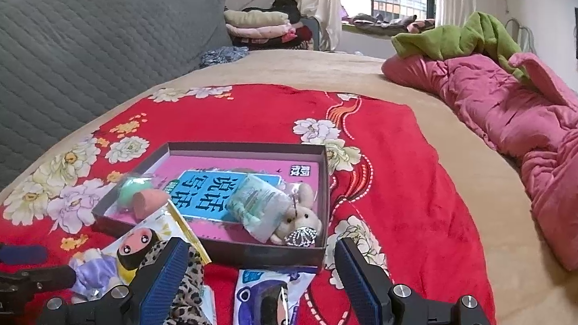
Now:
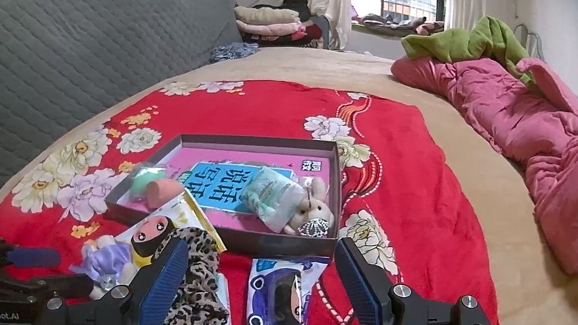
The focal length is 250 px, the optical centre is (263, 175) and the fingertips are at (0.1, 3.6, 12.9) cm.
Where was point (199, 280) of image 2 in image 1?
[182, 295]
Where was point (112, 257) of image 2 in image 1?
[98, 270]
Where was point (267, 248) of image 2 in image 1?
[253, 259]
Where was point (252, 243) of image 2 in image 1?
[238, 253]
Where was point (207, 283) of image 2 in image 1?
[190, 297]
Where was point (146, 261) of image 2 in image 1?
[132, 274]
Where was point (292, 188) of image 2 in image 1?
[277, 196]
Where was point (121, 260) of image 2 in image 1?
[107, 274]
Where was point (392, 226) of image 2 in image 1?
[384, 231]
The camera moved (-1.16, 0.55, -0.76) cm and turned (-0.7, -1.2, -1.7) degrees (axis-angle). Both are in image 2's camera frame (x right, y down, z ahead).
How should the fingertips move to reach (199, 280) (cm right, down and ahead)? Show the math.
Match in image 1: (182, 295)
Lens distortion: too large to triangulate
Depth ≈ 18.3 cm
Right of the camera ≈ -5.1 cm
Down from the camera ≈ 8.5 cm
Offset = (right, down, depth) - fingertips = (-5.1, 8.5, 18.3) - (0.1, 3.6, 12.9) = (-5.2, 4.9, 5.4) cm
Between the fingers? no
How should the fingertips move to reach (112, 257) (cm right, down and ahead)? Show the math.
Match in image 1: (98, 270)
Lens distortion: too large to triangulate
Depth ≈ 19.6 cm
Right of the camera ≈ -14.4 cm
Down from the camera ≈ 7.8 cm
Offset = (right, down, depth) - fingertips = (-14.4, 7.8, 19.6) - (0.1, 3.6, 12.9) = (-14.5, 4.2, 6.7) cm
Between the fingers? no
